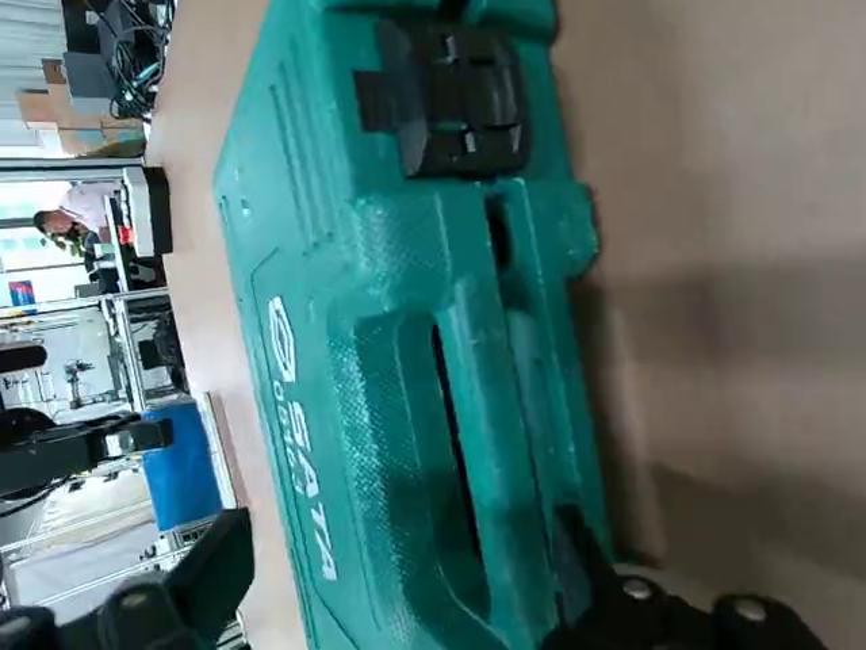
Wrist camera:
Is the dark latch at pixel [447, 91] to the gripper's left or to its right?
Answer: Right.
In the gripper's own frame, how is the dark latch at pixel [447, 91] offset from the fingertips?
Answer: 1.2 cm right / 12.3 cm up / 1.2 cm forward.
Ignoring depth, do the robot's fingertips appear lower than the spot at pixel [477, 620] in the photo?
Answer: No.
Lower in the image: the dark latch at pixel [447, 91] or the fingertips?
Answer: The fingertips.
